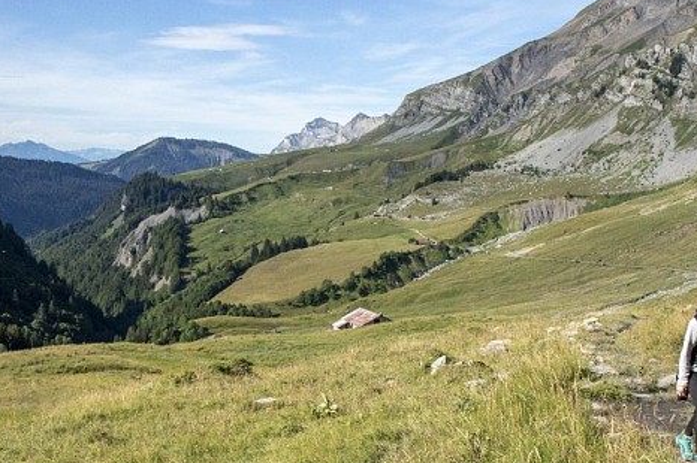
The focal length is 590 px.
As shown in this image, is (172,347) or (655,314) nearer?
(655,314)

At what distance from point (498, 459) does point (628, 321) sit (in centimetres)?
1782

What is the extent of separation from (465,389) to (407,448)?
12.2 feet

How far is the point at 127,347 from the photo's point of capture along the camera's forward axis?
213 feet

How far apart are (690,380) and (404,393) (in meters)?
7.97

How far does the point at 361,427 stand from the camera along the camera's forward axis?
42.9 ft

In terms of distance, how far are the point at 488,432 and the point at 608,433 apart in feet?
6.17

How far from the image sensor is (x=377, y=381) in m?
19.6

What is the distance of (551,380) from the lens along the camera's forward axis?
11.5 m

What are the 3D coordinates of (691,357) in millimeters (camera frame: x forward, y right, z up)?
(9722, 5895, -2185)

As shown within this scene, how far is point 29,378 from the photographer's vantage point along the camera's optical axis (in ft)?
136

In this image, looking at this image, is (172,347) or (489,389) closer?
(489,389)

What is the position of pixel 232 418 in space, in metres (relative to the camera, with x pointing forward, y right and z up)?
(16.65, -3.27, -5.38)

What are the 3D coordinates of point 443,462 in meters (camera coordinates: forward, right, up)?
(8.68, 1.44, -3.52)

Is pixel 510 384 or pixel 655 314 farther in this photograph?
pixel 655 314

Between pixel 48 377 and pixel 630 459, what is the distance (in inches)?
1754

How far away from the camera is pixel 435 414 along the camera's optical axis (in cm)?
1184

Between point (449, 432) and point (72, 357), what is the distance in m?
48.1

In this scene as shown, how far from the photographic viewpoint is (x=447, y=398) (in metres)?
13.4

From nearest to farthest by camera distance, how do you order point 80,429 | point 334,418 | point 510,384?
point 510,384, point 334,418, point 80,429

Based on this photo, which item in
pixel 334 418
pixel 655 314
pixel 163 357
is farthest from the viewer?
pixel 163 357

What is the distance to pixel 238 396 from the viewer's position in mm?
20230

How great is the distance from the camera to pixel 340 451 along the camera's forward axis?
11.6 metres
